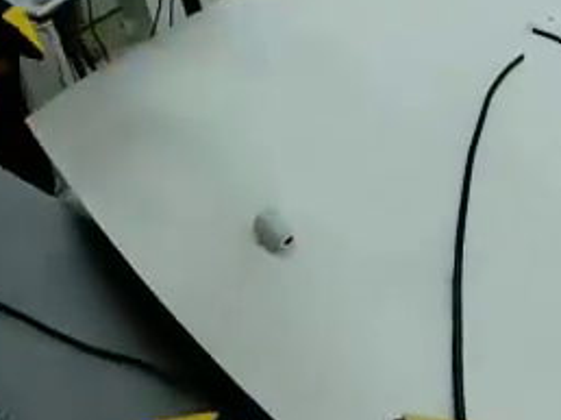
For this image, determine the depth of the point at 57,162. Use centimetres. 50.0
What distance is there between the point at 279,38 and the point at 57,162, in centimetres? 32.7
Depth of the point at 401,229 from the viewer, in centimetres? 34.5
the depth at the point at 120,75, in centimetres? 61.5
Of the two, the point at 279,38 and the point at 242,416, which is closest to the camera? point at 242,416
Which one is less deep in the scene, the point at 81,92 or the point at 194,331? point at 194,331
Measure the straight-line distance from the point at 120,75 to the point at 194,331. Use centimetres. 44.2
